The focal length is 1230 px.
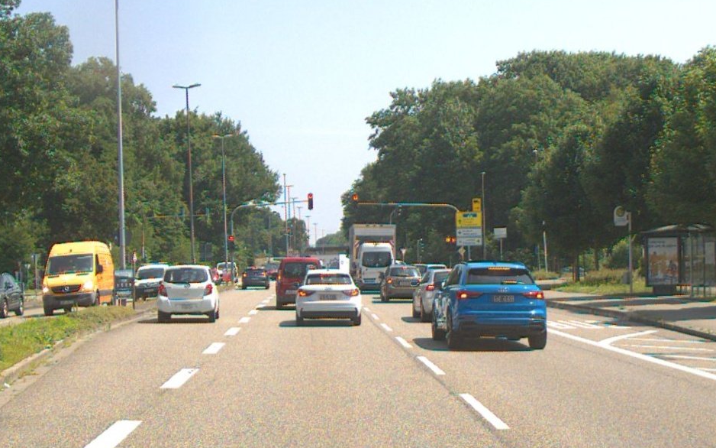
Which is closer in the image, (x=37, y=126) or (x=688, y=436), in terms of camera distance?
(x=688, y=436)

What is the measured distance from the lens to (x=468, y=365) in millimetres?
18772

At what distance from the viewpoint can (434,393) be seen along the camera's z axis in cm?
1479

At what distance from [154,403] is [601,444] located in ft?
17.7

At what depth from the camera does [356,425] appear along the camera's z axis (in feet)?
38.6

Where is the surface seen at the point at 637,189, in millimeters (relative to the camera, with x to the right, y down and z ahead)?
(10725, -1216, 47649)

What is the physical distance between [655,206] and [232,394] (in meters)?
30.8

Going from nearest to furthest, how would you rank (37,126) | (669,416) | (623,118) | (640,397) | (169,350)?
(669,416) < (640,397) < (169,350) < (623,118) < (37,126)

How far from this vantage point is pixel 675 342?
80.5 feet

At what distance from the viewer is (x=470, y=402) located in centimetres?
1385

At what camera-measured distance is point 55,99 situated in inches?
2649

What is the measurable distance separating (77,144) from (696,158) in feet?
109

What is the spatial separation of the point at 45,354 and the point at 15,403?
669 centimetres

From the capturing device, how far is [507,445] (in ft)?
34.6

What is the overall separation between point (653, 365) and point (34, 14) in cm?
5299

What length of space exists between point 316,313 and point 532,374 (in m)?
14.8

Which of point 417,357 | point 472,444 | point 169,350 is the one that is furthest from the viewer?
point 169,350

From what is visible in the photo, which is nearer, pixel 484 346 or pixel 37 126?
pixel 484 346

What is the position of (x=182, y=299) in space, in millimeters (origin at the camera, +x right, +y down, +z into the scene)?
(-4746, 1924, 33085)

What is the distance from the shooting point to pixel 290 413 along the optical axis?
12683 millimetres

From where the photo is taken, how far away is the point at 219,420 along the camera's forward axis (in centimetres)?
1219

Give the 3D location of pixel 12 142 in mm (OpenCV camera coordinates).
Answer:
(-17018, -3826, 60402)
